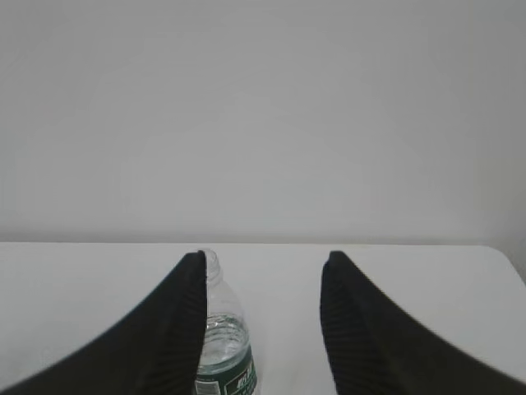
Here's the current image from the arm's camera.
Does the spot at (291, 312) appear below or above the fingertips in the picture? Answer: Below.
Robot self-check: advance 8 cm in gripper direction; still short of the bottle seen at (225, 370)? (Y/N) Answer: Y.
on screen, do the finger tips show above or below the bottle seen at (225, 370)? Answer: Above.
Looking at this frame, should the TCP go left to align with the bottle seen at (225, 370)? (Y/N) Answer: Y.
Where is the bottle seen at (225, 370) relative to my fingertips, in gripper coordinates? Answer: Left: 2.7 cm, down: 20.7 cm and forward: 14.2 cm.
